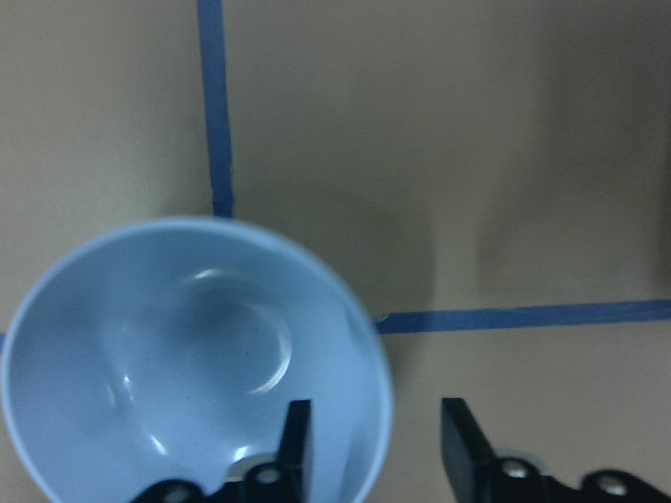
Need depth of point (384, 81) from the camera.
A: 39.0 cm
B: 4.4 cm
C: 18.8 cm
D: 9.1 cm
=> C
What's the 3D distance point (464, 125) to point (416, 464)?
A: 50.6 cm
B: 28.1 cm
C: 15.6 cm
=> C
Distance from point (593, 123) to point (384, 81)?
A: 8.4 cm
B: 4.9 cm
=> A
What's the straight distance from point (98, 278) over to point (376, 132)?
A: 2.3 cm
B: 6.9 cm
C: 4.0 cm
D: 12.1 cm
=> D
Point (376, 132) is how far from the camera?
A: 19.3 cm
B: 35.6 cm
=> A
